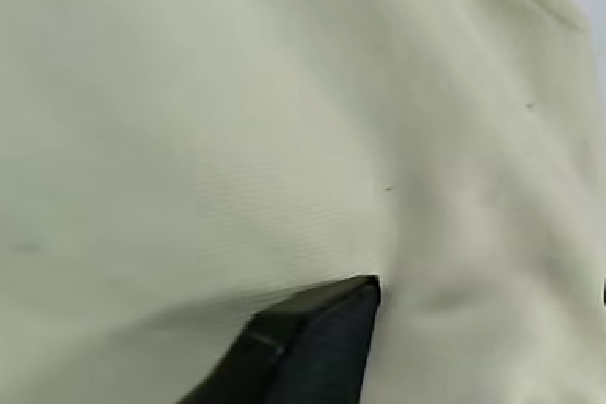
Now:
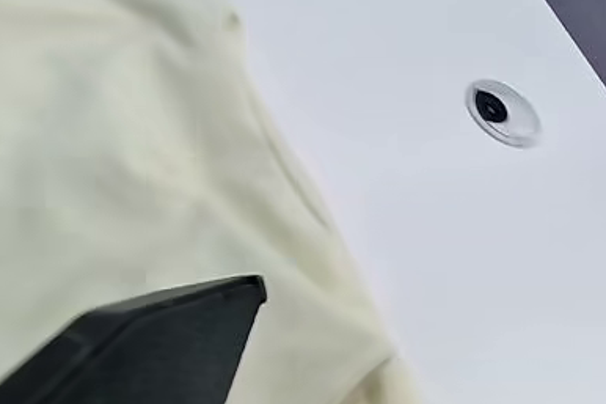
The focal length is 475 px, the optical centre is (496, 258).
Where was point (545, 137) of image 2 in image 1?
out of view
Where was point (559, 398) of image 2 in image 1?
out of view
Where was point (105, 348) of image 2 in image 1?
on the gripper
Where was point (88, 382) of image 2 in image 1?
on the gripper
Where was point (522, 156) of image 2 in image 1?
out of view
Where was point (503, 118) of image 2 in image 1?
out of view
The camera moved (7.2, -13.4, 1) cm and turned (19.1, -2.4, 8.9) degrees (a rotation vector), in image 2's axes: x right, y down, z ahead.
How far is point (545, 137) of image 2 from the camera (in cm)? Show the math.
Same point in image 1: out of view, so can't triangulate
Depth by eye: about 33.1 cm
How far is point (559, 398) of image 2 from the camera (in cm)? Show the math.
Same point in image 1: out of view, so can't triangulate
Depth by eye: about 23.3 cm
